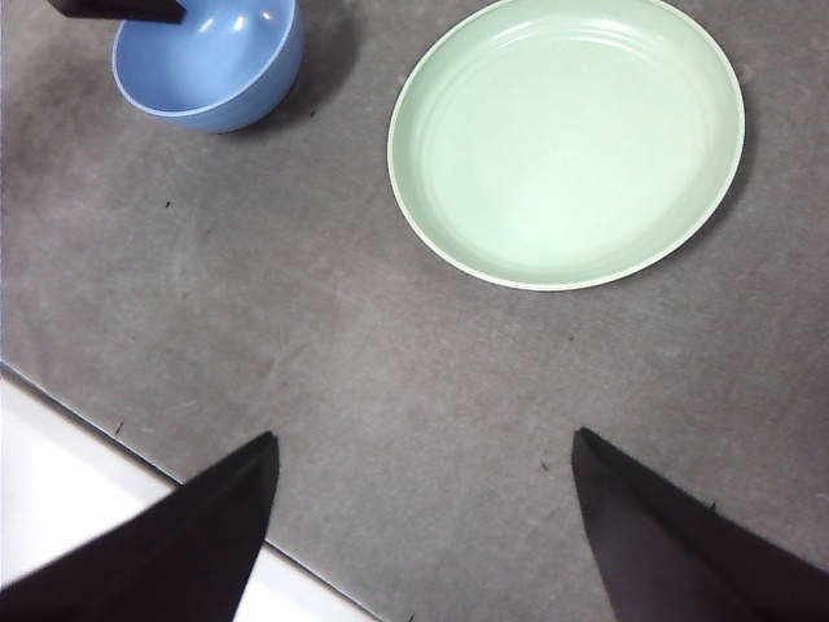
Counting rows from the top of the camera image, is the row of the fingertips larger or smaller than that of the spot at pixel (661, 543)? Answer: smaller
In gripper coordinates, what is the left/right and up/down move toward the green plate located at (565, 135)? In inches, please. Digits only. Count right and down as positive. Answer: [+3.4, -1.6]
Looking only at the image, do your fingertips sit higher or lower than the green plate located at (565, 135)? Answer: lower
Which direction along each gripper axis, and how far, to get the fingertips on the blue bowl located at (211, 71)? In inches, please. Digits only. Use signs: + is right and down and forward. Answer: [-6.3, -3.1, +14.5]
